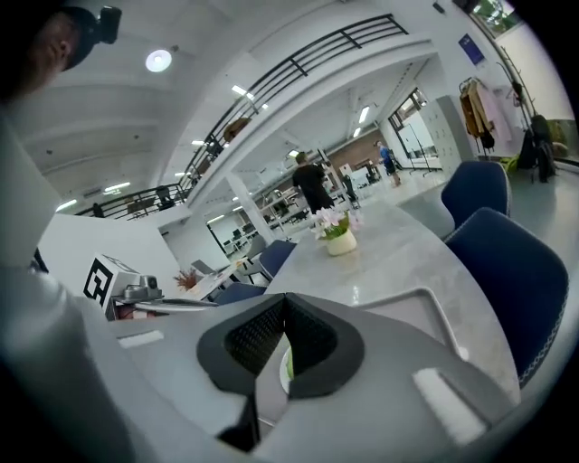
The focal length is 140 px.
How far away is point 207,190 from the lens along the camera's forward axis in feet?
12.17

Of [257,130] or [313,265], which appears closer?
[313,265]

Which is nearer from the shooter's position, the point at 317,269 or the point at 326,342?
the point at 326,342

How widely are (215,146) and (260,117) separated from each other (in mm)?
1775

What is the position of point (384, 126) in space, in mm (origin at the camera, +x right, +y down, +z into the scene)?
(4242, -4341, 4299)

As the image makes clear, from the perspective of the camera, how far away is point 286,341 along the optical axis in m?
0.29

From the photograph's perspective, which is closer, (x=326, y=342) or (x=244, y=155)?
(x=326, y=342)

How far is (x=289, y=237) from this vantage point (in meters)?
4.16

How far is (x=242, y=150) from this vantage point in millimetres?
2814

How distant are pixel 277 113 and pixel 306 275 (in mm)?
2958

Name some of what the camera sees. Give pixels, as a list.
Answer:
- green vegetable (289, 369)

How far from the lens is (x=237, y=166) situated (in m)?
3.24

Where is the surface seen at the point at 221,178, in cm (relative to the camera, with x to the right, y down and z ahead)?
(-173.9, -130.3, 335.7)

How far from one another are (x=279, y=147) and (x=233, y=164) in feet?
5.30

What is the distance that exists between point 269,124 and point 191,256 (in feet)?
16.60

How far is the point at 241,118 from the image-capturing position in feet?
9.29

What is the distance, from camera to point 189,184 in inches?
180.10

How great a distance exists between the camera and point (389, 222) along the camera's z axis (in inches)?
21.19
